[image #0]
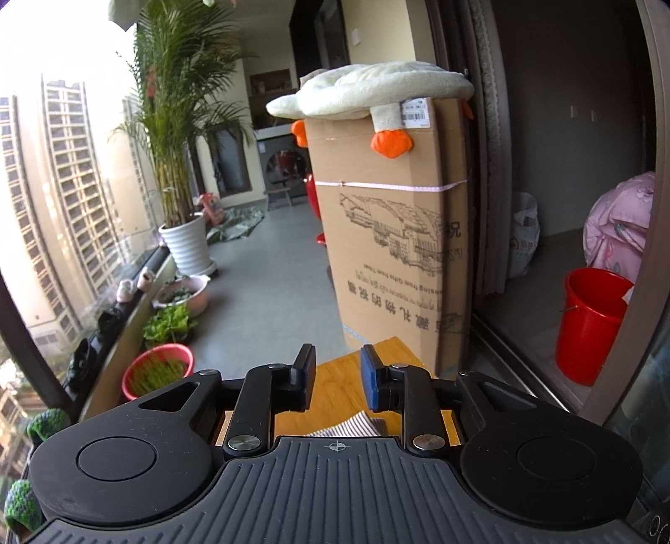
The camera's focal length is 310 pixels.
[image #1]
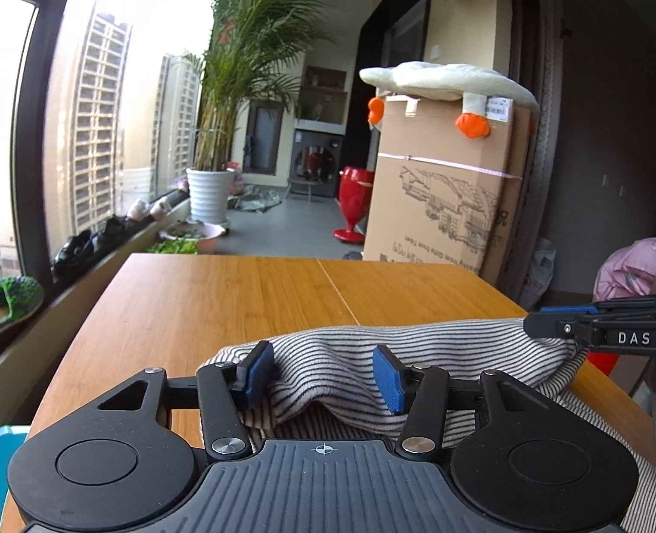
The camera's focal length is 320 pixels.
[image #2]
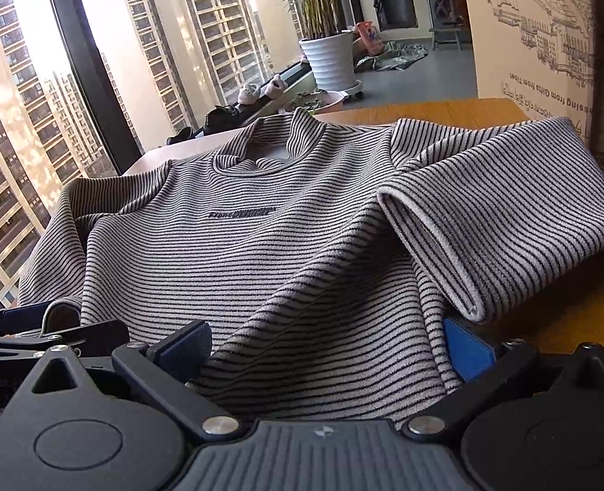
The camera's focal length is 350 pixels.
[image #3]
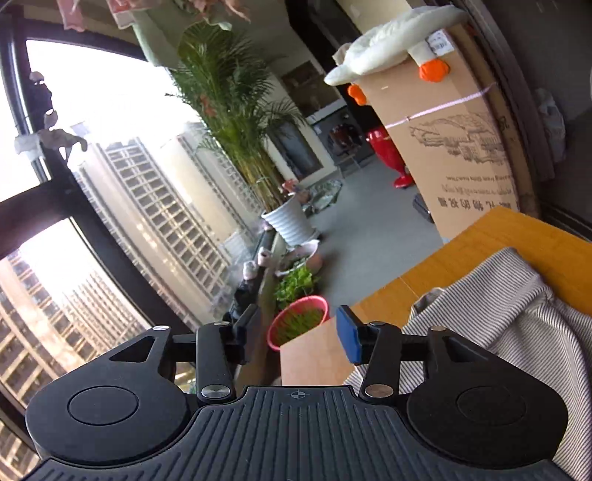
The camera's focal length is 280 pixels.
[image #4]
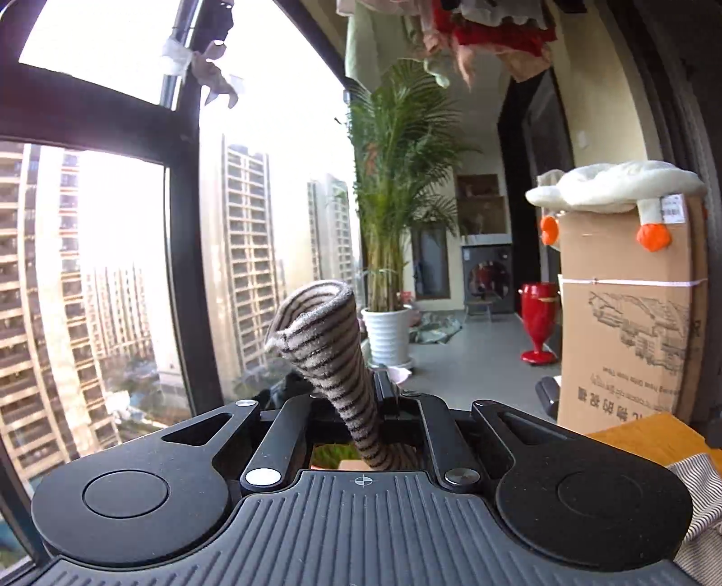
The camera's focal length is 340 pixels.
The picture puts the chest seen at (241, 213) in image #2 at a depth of 26.3 cm.
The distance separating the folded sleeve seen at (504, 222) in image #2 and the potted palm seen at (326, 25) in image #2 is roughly 204.4 cm.
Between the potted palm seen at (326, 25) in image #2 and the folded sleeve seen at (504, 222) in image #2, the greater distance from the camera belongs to the potted palm.
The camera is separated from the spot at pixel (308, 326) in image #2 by 15.5 cm.
